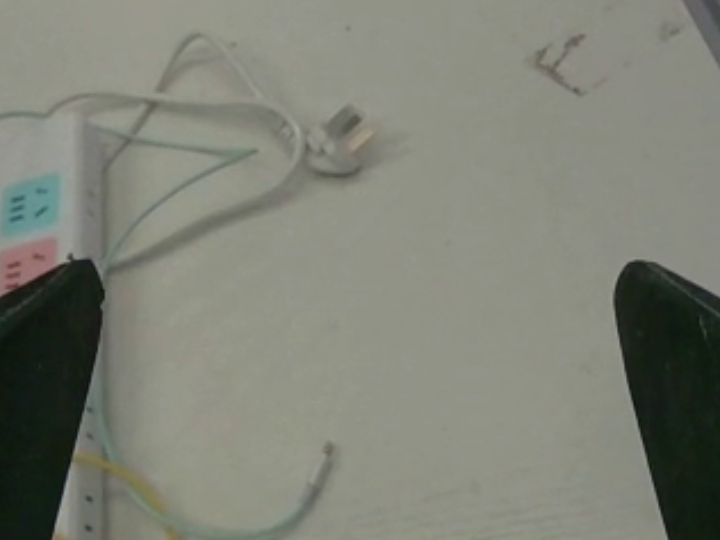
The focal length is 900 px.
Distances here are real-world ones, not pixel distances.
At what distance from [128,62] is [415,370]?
11.26 inches

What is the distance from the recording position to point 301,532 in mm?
414

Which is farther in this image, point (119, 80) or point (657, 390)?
point (119, 80)

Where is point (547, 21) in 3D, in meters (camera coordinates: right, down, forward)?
(0.118, -0.155, 0.548)

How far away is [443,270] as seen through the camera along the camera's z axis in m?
0.47

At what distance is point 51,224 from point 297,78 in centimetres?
17.4

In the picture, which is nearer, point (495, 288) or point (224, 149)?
point (495, 288)

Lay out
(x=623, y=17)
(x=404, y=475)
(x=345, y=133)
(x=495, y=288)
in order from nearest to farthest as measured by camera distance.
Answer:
(x=404, y=475), (x=495, y=288), (x=345, y=133), (x=623, y=17)

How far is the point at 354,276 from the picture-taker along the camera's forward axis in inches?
18.67

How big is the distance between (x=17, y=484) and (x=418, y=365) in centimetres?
33.6

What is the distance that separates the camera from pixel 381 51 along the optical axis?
55.2cm

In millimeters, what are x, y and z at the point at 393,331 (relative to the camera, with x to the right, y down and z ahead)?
(17, 30, 456)

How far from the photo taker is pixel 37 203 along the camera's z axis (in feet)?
1.57

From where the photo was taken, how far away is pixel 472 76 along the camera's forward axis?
53.3 cm

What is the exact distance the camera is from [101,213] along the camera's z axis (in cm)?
49.8

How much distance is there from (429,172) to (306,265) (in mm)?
88

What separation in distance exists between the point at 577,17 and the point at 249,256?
25.3 cm

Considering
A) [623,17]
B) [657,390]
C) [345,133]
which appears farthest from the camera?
[623,17]

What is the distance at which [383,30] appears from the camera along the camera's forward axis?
1.837ft

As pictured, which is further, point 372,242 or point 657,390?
point 372,242

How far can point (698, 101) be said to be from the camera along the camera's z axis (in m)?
0.50

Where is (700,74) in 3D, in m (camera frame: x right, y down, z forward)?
(0.199, -0.114, 0.513)

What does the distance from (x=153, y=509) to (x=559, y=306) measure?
21.7cm
